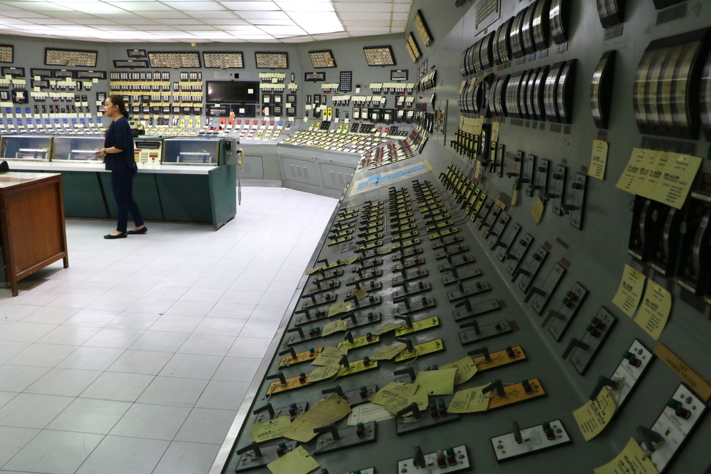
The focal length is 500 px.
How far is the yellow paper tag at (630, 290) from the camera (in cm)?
114.4
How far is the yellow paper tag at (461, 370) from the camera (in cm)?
141.2
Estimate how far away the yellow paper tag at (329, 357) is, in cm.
173.7
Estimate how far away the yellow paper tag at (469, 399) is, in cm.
127.8
